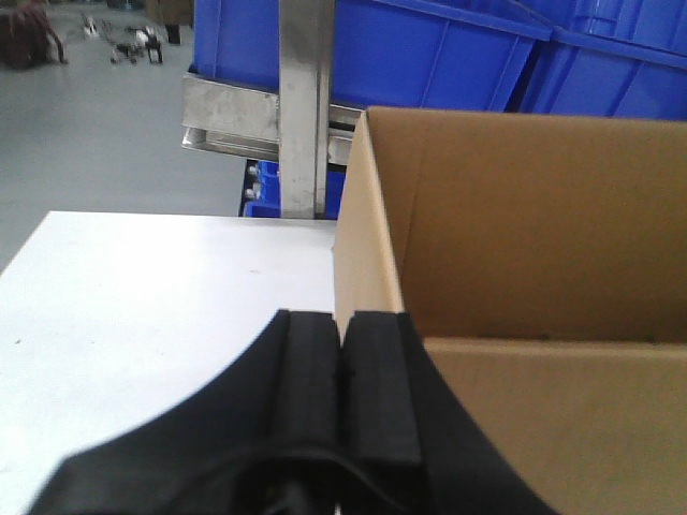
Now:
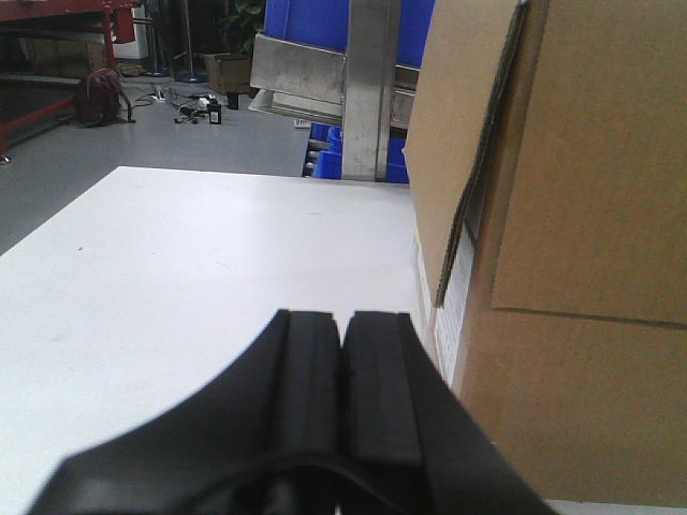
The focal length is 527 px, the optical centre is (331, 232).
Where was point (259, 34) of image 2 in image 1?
[189, 73]
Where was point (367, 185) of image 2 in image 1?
[306, 224]
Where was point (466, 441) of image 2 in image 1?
on the gripper
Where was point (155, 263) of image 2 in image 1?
[90, 362]
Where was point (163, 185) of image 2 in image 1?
[96, 239]
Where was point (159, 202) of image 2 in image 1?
[92, 267]
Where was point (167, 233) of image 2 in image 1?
[102, 315]
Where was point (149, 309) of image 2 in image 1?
[86, 433]
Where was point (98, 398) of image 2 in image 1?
out of view
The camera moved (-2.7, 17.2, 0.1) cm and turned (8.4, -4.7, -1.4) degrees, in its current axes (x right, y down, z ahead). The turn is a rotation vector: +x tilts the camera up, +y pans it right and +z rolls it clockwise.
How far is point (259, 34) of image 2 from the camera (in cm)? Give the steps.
Same point in image 1: (189, 73)
Lens distortion: small
With the camera's turn undone = (189, 73) rotated by (-8.4, 4.7, 1.4) degrees = (241, 154)
Disparity in y = 154 − 34 = 120 px
Pixels from centre = 154 − 232 = -78 px
Depth = (focal length × move down − pixels from centre × move ahead) / disparity = (527 × 17.2 − (-78) × 0.1) / 120 = (9064.4 − (-7.8)) / 120 = 9072.2 / 120 = 75.6 cm
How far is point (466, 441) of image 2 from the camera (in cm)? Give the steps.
Same point in image 1: it moves with the camera, so can't triangulate
Depth ≈ 7.3 cm
